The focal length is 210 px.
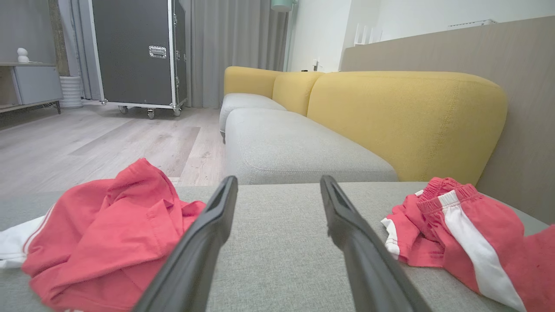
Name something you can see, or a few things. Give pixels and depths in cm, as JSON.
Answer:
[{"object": "shorts", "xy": [468, 225], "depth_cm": 23.1}]

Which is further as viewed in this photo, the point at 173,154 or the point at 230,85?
the point at 230,85

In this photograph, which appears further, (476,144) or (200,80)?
(200,80)

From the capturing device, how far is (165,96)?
2.208 meters

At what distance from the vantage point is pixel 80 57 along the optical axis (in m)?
2.616

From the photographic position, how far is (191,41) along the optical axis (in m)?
2.962

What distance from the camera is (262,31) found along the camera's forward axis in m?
3.139

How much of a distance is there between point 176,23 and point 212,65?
99.8cm

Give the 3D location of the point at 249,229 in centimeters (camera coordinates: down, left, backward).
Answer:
(8.6, 3.8, -28.5)

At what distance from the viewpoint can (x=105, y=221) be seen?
0.200 metres

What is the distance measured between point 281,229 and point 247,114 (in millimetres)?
1041

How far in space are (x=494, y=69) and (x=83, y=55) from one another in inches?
156.64

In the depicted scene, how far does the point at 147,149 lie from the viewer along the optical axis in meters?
1.475

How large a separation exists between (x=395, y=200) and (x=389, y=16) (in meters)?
1.820

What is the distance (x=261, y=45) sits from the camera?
3.211 meters

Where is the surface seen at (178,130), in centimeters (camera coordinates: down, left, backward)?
(-33.5, 93.2, -198.8)

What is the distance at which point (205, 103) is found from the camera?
3314mm
